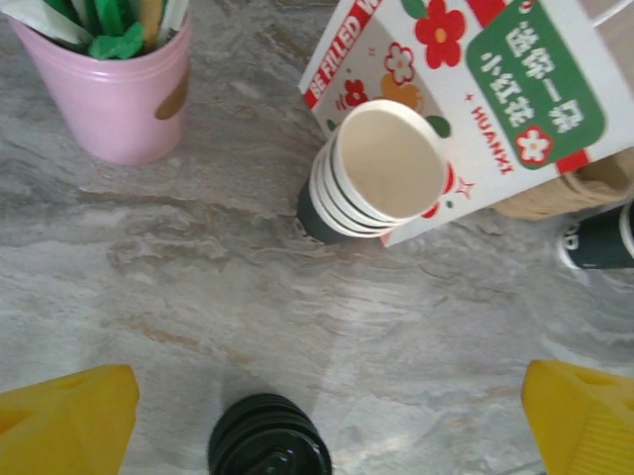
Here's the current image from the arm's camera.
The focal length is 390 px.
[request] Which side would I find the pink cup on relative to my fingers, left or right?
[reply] left
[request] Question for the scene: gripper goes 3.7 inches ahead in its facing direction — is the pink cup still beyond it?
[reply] yep
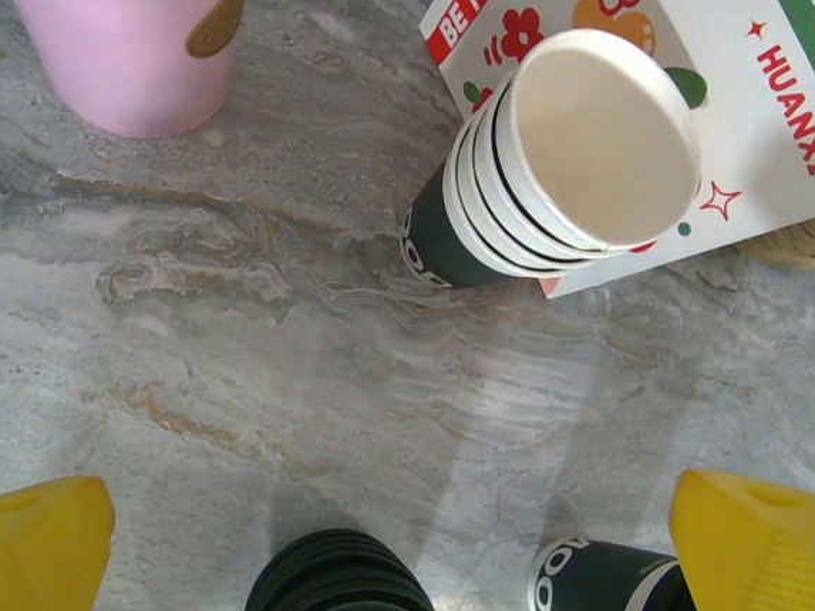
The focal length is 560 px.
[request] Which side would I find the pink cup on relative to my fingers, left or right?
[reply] left
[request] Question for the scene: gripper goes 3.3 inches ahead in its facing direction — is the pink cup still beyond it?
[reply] yep
